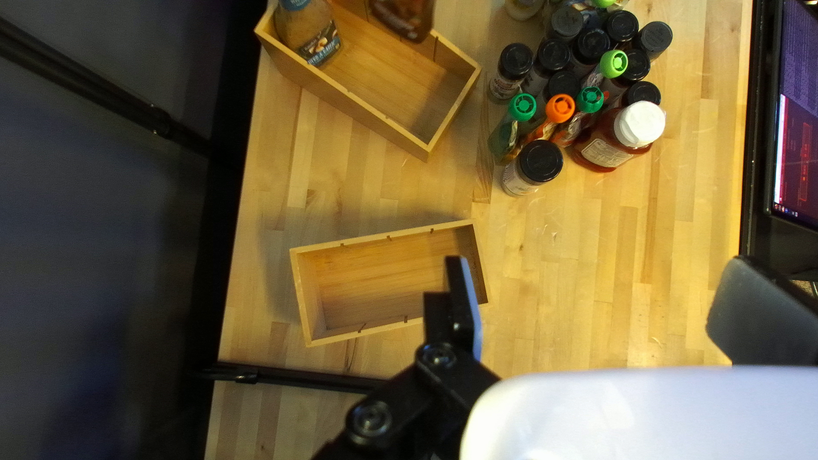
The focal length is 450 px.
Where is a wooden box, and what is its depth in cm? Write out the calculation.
Pixel: (364, 277)
Opposite edges: (297, 298), (481, 266)
Size in the image = √((481 − 297)² + (298 − 266)²) = 187 px
Actual size ≈ 26.2 cm
Distance = focal length × actual size / size in the image = 450 × 26.2 / 187 = 63.0 cm
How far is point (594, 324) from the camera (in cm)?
67.1
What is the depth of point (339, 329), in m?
0.636
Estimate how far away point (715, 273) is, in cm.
67.6
